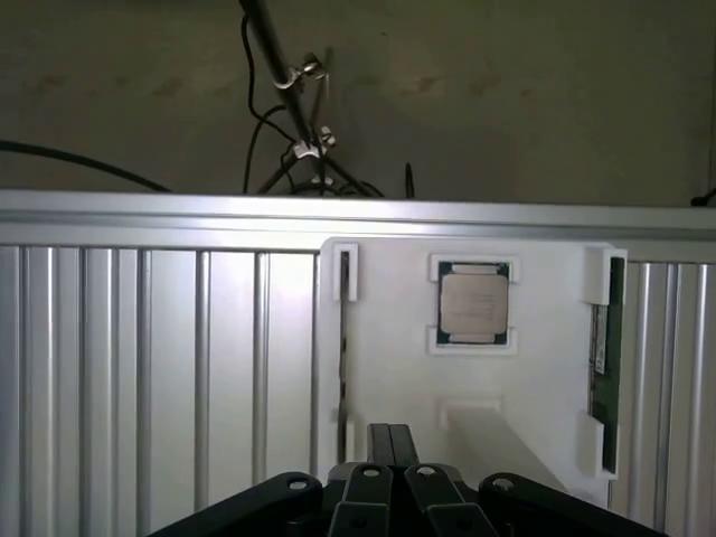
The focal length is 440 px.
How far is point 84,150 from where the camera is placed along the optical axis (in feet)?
3.668

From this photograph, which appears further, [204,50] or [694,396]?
[204,50]

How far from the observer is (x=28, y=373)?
292 mm

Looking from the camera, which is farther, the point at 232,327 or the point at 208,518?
the point at 232,327

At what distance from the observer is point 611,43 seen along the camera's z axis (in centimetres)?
116.2

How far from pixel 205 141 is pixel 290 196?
0.950 m

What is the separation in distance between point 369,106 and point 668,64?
2.664ft

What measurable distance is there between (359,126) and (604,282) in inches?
37.69

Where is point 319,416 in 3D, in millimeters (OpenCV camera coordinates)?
(-25, 96, 293)

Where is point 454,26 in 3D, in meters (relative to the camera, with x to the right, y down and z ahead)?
(0.257, -0.650, 1.148)

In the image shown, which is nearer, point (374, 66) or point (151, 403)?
point (151, 403)

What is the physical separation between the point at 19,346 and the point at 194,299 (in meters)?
0.121

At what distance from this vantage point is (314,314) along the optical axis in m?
0.297

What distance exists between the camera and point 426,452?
0.952ft

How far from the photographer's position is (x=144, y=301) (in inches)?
11.56

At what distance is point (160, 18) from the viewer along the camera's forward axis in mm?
1129

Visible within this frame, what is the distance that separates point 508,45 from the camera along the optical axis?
115.2cm

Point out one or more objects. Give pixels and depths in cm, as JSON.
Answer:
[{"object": "ram", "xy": [605, 357], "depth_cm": 27.7}, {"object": "white holder", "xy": [536, 369], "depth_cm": 29.1}, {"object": "processor", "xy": [472, 304], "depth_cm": 27.7}]
